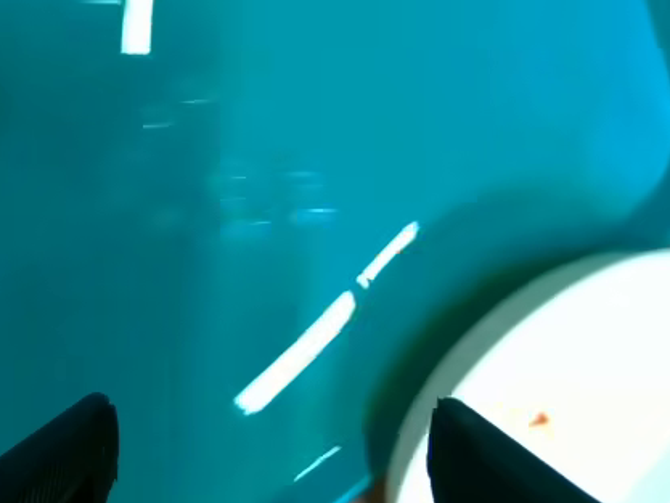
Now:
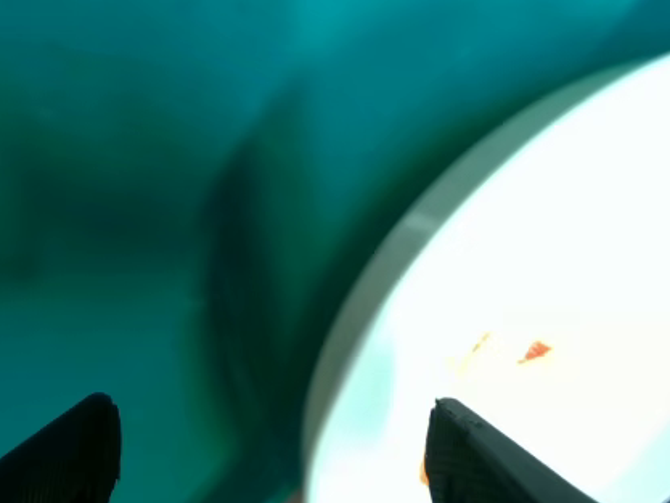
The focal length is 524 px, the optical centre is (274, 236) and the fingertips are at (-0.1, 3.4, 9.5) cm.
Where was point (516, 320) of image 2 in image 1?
[535, 395]
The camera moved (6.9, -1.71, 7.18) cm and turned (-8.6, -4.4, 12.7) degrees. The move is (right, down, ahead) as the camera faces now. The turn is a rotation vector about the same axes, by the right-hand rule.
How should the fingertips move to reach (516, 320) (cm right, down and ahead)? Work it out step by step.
Match in image 1: (535, 395)
Lens distortion: small
Without the rotation = (535, 395) rotated by (8.6, 4.4, -12.7) degrees = (600, 252)
Parallax in x = 600 - 516 = 84 px
Pixels from centre = 600 - 274 = 326 px
Depth = (focal length · move right - pixels from centre · move ahead) / parallax = (524 · 6.9 - 326 · 7.18) / 84 = (3615.6 - 2340.68) / 84 = 1274.92 / 84 = 15.2 cm
Right of the camera = (x - centre x) · depth / focal length = (516 - 274) · 15.2 / 524 = 7.0 cm
Down from the camera = (y - centre y) · depth / focal length = (320 - 236) · 15.2 / 524 = 2.4 cm
Offset = (right, down, depth) - fingertips = (7.0, 2.4, 15.2) - (-0.1, 3.4, 9.5) = (7.1, -1.0, 5.7) cm
Between the fingers? no
